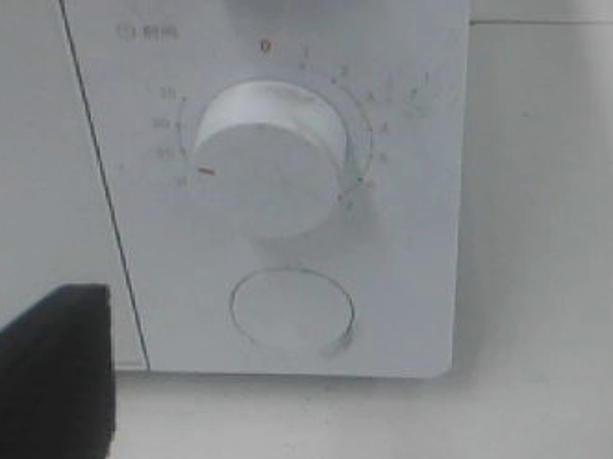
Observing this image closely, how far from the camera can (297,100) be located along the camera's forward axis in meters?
0.215

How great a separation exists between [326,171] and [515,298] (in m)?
0.143

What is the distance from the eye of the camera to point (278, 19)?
0.678 ft

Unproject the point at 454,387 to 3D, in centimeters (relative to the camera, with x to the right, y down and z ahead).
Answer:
(4.8, 5.1, 30.6)

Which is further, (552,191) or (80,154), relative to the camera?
(552,191)

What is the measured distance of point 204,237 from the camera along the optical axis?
0.256m

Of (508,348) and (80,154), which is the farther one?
(508,348)

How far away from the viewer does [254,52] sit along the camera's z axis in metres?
0.213

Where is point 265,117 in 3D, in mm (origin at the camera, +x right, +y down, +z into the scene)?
(-9, -25, 209)

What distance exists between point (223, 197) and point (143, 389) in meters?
0.113

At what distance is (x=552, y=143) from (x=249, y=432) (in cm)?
18.9

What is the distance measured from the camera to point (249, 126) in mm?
208

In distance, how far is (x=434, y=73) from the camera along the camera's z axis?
0.212 metres

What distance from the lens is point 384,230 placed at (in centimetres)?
24.7

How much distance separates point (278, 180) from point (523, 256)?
0.160 metres

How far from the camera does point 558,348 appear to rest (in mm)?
315

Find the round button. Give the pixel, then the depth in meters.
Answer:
(293, 310), 0.271 meters

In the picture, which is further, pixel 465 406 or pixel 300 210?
pixel 465 406
